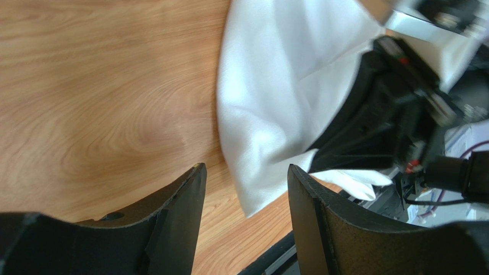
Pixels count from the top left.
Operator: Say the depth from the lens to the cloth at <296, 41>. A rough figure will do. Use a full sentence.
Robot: The depth of the cloth at <296, 41> is 27 centimetres.
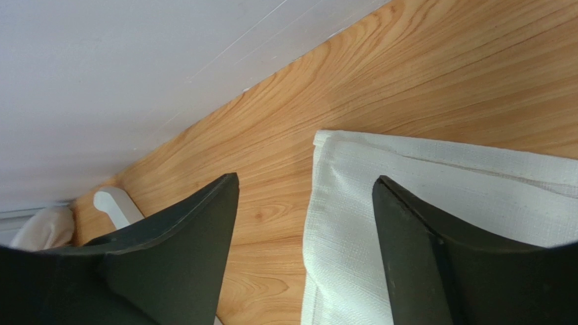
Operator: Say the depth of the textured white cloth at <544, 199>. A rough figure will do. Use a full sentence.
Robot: The depth of the textured white cloth at <544, 199> is 13 centimetres.
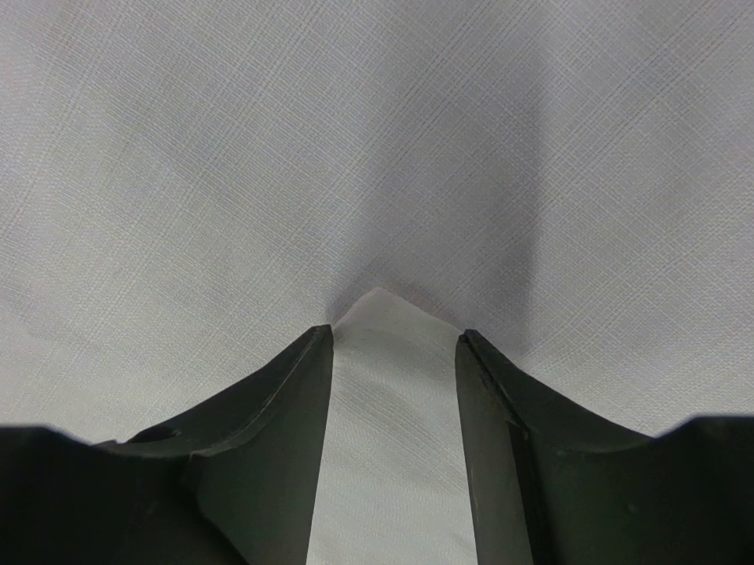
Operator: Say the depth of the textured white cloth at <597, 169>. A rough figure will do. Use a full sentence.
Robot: The depth of the textured white cloth at <597, 169> is 13 centimetres.
